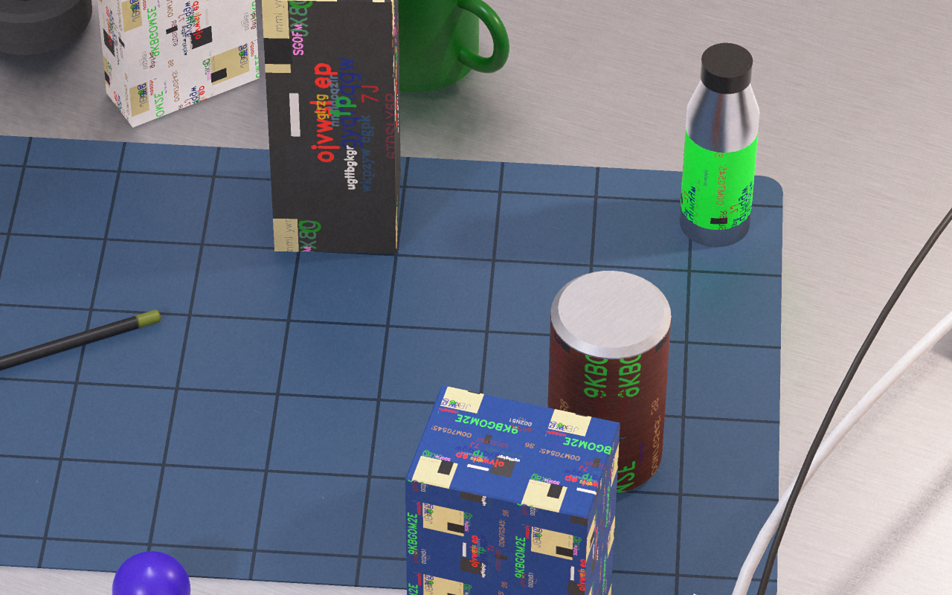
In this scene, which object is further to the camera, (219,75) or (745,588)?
(219,75)

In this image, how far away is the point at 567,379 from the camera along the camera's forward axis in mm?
1929

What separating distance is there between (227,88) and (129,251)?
6.00 inches

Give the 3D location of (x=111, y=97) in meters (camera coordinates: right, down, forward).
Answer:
(-0.230, -0.126, 2.212)

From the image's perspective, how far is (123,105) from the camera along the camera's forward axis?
219.5 centimetres

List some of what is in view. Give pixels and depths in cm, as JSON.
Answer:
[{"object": "can", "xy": [613, 363], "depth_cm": 190.5}]

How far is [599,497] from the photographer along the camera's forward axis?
1.780 metres

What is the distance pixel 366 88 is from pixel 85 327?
8.81 inches

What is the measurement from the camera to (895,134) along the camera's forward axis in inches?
86.50

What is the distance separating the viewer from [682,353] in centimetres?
206.5

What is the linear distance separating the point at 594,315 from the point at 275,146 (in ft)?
0.817

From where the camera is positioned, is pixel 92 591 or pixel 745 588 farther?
pixel 92 591

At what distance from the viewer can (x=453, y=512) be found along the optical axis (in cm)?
177.8

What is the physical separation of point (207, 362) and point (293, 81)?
175 mm

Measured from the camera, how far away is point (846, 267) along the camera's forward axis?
83.34 inches

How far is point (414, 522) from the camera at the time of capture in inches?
70.59

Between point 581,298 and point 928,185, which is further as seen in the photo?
point 928,185

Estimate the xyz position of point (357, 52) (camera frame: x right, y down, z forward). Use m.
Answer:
(-0.068, -0.140, 2.002)
